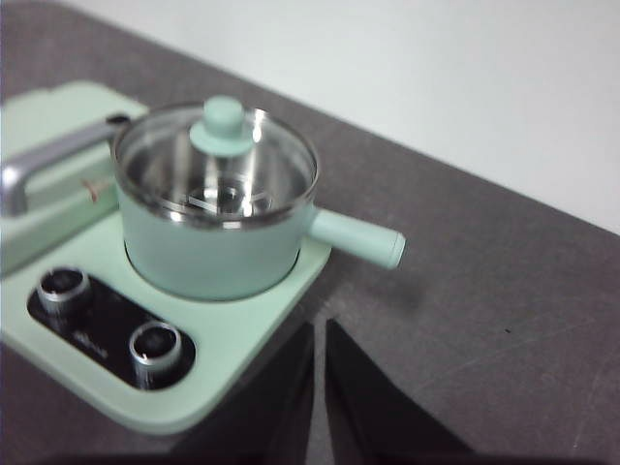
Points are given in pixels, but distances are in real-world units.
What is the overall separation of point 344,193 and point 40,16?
0.687 metres

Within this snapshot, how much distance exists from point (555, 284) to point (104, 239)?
1.650 feet

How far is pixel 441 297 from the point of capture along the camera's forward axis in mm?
482

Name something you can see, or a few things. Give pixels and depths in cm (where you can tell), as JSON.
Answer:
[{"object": "lid", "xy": [216, 160]}, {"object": "stubby rounded side handle", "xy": [357, 238], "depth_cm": 35.2}, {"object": "dark table", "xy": [503, 320], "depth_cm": 47.6}, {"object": "small steamer", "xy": [216, 254], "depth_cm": 31.2}]

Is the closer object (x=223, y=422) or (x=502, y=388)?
(x=223, y=422)

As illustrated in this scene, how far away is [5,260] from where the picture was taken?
0.322 metres

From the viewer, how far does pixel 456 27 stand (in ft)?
1.972

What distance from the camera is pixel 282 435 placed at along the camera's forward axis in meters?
0.074

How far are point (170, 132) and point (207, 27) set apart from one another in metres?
0.503

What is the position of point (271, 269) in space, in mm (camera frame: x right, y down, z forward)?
(-37, 32, 354)

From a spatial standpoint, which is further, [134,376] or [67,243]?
[67,243]

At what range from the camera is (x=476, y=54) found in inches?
23.91

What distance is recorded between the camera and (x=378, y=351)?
0.414m

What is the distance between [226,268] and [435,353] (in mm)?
227

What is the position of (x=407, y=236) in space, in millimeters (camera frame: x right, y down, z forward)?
(113, 8, 548)

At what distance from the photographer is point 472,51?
609mm

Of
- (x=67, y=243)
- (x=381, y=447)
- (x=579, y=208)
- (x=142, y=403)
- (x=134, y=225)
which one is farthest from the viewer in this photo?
(x=579, y=208)

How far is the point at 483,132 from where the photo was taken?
2.153 feet
